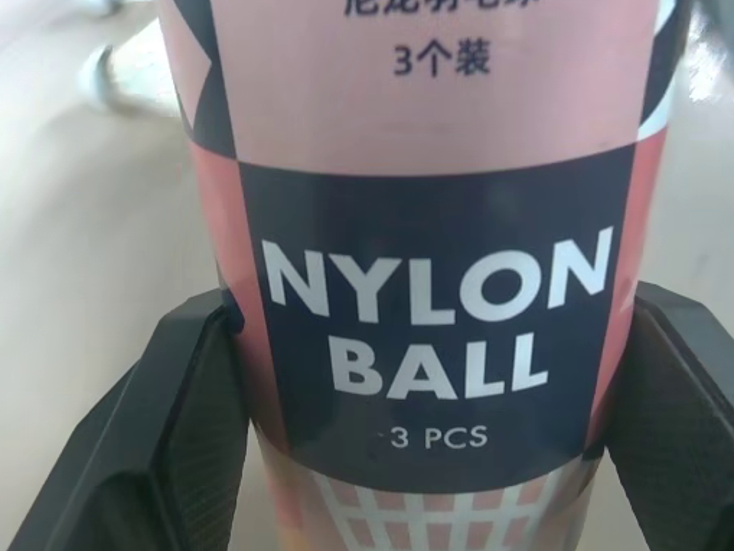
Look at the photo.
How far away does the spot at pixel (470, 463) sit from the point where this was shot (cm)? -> 6.9
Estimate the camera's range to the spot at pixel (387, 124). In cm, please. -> 5.4
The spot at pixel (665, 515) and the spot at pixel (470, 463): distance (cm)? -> 2.4
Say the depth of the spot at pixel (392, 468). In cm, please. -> 7.0
